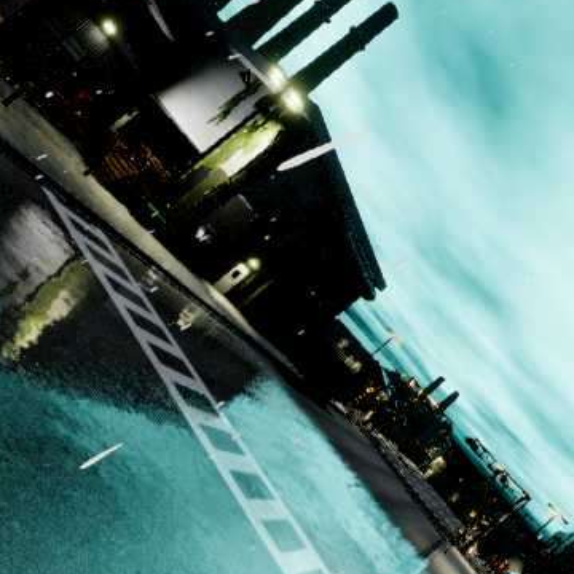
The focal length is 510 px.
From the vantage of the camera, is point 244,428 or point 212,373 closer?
point 244,428

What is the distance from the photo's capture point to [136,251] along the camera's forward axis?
2132 centimetres

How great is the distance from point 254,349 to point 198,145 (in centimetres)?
1244

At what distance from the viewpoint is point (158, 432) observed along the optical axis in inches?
393

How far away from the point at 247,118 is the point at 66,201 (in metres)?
11.1

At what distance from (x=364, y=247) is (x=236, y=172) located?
14108mm

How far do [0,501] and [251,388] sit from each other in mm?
15786

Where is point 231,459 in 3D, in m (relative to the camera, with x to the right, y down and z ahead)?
(-1.29, 4.25, 12.33)

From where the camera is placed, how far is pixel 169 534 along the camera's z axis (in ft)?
24.6

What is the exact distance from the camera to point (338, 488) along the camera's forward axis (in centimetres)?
2086

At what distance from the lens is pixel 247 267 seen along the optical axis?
112 feet

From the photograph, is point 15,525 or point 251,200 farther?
point 251,200

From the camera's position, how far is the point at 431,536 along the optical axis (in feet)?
126

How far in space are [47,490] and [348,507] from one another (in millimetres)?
15861

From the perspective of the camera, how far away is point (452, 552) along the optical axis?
1584 inches

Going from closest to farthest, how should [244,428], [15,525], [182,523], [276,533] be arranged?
1. [15,525]
2. [182,523]
3. [276,533]
4. [244,428]

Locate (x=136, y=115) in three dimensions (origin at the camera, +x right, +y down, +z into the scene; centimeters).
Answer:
(-1030, -1185, 3883)

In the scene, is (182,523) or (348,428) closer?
(182,523)

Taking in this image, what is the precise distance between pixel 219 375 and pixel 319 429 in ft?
43.0

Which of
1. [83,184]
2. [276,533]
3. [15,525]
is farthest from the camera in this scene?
[83,184]

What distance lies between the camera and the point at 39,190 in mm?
16242

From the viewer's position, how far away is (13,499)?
5.60 metres

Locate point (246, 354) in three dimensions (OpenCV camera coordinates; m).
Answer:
(-1.97, 3.58, 26.55)
